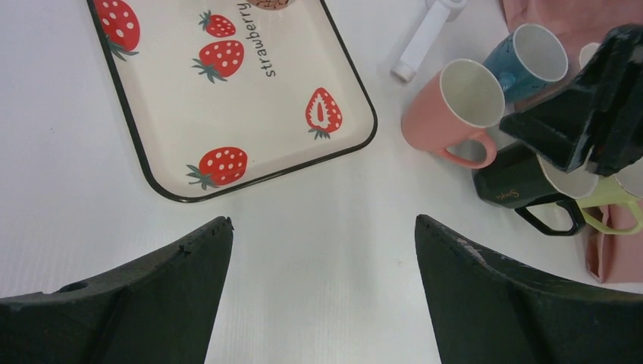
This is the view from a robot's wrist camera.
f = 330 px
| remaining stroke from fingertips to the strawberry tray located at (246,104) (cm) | 22.7 |
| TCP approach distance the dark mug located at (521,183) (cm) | 14.4 |
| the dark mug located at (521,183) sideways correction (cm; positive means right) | 21.6 |
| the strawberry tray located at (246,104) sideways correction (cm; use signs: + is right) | -8.8 |
